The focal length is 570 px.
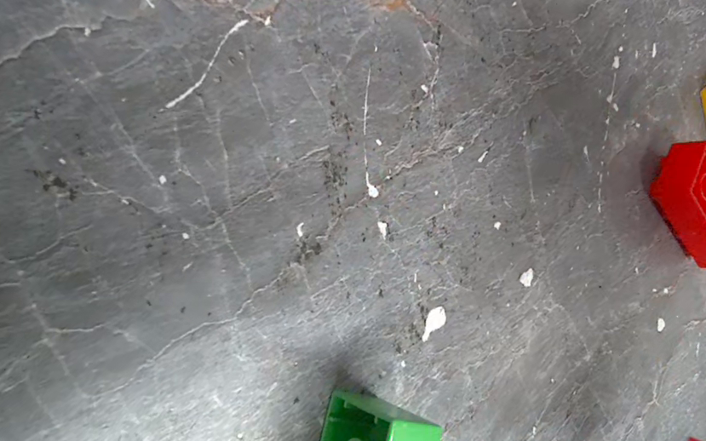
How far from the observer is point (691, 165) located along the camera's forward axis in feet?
0.87

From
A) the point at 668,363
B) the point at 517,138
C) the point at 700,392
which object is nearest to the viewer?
the point at 517,138

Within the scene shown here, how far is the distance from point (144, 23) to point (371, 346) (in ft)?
0.36

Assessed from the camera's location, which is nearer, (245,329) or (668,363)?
(245,329)

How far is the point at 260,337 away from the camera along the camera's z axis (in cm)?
16.5

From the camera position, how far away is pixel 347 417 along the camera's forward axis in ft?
0.57

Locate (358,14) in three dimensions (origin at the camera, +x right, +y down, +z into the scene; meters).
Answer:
(0.003, -0.061, 0.182)

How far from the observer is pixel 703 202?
0.881 feet

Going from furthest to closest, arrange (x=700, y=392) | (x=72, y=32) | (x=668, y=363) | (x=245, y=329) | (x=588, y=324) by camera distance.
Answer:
(x=700, y=392), (x=668, y=363), (x=588, y=324), (x=245, y=329), (x=72, y=32)

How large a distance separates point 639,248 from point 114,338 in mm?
239

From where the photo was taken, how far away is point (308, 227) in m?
0.17

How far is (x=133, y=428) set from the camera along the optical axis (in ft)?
0.48

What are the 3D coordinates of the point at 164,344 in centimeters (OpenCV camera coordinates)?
(-4.7, 2.9, 15.1)

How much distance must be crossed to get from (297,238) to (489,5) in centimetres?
11.5

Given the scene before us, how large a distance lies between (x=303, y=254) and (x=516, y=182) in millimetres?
98

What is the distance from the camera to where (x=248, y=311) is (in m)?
0.16

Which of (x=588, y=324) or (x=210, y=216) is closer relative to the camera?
(x=210, y=216)

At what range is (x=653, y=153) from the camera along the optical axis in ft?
0.92

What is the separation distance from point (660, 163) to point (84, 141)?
0.27 meters

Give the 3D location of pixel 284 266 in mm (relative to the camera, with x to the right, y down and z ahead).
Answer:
(-19, 12, 169)

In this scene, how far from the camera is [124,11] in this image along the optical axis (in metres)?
0.14

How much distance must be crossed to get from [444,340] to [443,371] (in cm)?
1.0

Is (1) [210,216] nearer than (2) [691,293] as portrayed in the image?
Yes
